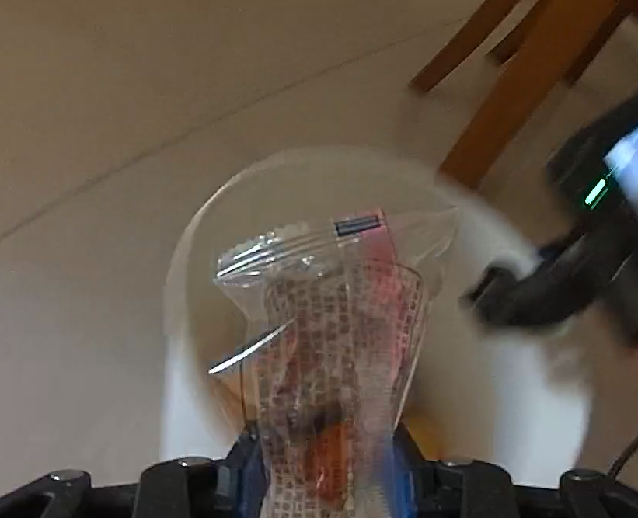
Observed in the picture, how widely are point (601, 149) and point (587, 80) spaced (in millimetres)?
1327

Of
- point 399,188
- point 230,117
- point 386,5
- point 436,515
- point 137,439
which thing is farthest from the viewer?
point 386,5

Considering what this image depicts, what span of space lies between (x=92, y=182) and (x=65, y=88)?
18.5cm

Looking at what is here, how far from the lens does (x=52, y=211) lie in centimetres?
59.2

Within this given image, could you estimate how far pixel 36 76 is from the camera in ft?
2.34

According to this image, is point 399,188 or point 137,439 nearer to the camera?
point 399,188

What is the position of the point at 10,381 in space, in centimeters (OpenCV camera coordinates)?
(-27.8, 10.7, 46.4)

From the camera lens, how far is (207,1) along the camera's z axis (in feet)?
3.18

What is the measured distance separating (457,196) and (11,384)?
40.7 cm

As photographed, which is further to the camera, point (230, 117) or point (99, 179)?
point (230, 117)

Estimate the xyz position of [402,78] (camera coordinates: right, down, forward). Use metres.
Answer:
(0.150, -0.328, 1.012)

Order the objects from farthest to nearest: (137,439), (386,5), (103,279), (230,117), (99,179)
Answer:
(386,5), (230,117), (99,179), (103,279), (137,439)

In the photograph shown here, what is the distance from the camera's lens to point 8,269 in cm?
53.0

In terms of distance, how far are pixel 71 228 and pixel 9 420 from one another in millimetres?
225

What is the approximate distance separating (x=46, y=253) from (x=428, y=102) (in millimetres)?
694

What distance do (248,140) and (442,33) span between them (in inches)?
26.42

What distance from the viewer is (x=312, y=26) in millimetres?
1026

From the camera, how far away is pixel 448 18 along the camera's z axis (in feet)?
4.19

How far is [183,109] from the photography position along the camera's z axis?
0.76 meters

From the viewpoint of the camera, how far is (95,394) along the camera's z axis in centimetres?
48.6

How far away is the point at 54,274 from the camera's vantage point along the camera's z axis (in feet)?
1.79

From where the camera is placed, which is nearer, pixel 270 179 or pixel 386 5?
pixel 270 179

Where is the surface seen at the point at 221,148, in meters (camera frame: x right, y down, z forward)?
(-0.126, -0.143, 0.739)
